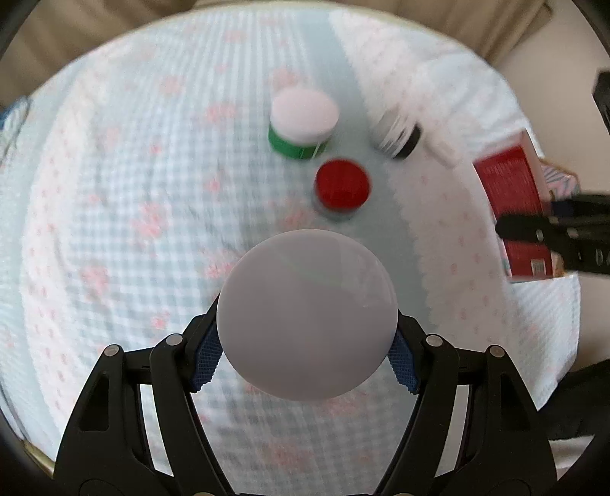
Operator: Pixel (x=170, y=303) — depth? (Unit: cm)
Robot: Close to 19.3 cm.
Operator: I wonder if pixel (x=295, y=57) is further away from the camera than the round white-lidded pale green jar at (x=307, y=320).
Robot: yes
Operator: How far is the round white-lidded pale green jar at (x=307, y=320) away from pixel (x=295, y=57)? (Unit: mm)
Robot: Roughly 388 mm.
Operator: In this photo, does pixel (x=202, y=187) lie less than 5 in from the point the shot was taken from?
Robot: no
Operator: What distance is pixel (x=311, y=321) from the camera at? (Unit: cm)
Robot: 7.4 cm or so.
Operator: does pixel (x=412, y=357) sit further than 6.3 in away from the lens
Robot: no
